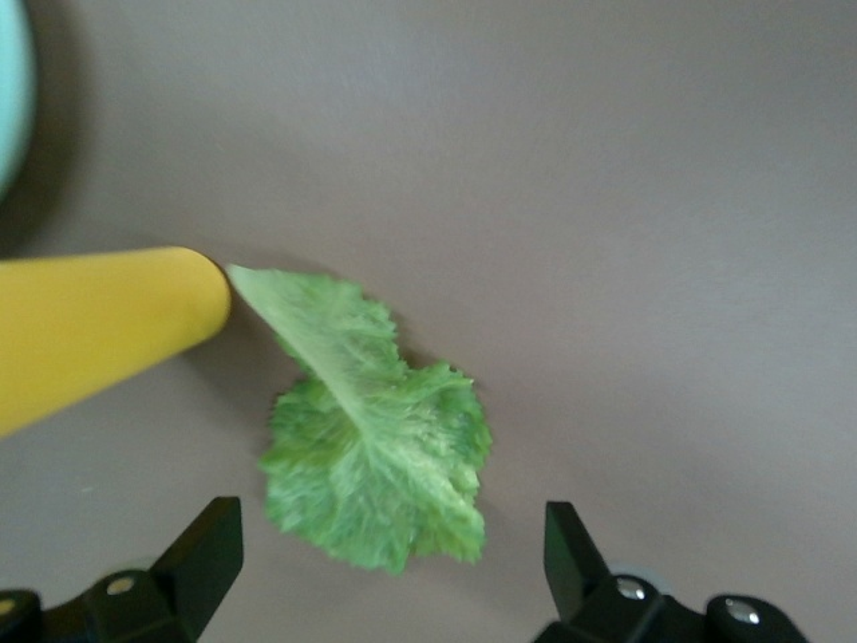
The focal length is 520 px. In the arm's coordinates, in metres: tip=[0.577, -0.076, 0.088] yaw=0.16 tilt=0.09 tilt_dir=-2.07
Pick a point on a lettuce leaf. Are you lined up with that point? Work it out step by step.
Lettuce leaf: at (372, 461)
Where the gripper would land: (416, 419)
Gap right in the image ≈ -0.020 m
Gap up in the image ≈ -0.019 m
Image right, in the arm's axes = (cos(yaw), sin(yaw)) = (cos(0.16), sin(0.16)) = (0.987, 0.159)
Image up, in the arm's axes = (-sin(yaw), cos(yaw)) = (-0.159, 0.987)
Move = gap right · image right + gap up · image up = -0.020 · (0.987, 0.159) + (-0.019) · (-0.159, 0.987) = (-0.017, -0.022) m
Goal = tip + move = (0.577, -0.076) + (-0.017, -0.022) = (0.560, -0.098) m
Distance to move = √((-0.017)² + (-0.022)²) = 0.028 m
Lined up (within 0.02 m)? 0.028 ≥ 0.02, so no
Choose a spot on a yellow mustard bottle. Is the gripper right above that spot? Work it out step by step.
Yellow mustard bottle: at (87, 320)
Where the gripper would land: (416, 419)
Gap right in the image ≈ -0.091 m
Gap up in the image ≈ 0.062 m
Image right, in the arm's axes = (cos(yaw), sin(yaw)) = (cos(0.16), sin(0.16)) = (0.987, 0.159)
Image up, in the arm's axes = (-sin(yaw), cos(yaw)) = (-0.159, 0.987)
Move = gap right · image right + gap up · image up = -0.091 · (0.987, 0.159) + 0.062 · (-0.159, 0.987) = (-0.100, 0.047) m
Goal = tip + move = (0.577, -0.076) + (-0.100, 0.047) = (0.477, -0.029) m
Distance to move = √((-0.100)² + 0.047²) = 0.110 m
Lined up (within 0.02 m)? 0.110 ≥ 0.02, so no
